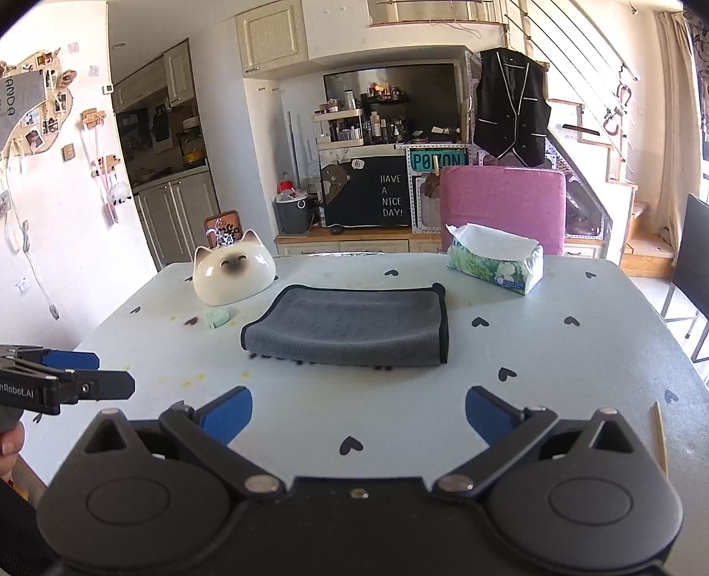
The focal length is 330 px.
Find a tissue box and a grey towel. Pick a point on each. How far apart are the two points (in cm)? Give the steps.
Tissue box: pixel (508, 261), depth ≈ 51.4 cm
Grey towel: pixel (309, 324), depth ≈ 50.6 cm
Difference across the image ≈ 34.5 cm
Depth difference = 51.4 - 50.6 = 0.8 cm
Distance = √(difference across the image² + depth difference²) = √(34.5² + 0.8²) = 34.5 cm
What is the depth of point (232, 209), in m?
2.251
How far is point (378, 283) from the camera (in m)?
0.612
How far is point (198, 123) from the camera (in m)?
1.937
